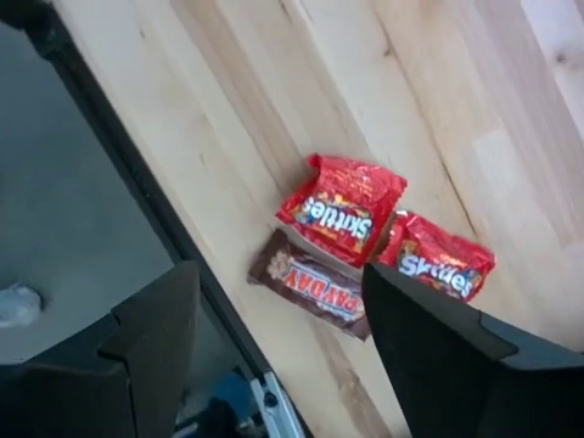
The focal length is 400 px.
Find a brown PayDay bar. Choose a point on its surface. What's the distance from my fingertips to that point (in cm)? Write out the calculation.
Where the fingertips would meet: pixel (293, 284), depth: about 10.9 cm
Brown PayDay bar: pixel (303, 280), depth: about 26.3 cm
Ahead = object depth - fingertip depth = 26.3 - 10.9 = 15.4 cm
Right of the fingertips: about 2.2 cm
Down from the fingertips: about 2.4 cm
Straight-line distance = sqrt(ahead^2 + right^2 + down^2) = sqrt(15.4^2 + 2.2^2 + 2.4^2) = 15.7 cm
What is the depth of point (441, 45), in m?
0.267
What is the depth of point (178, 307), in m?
0.084
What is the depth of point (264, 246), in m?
0.286
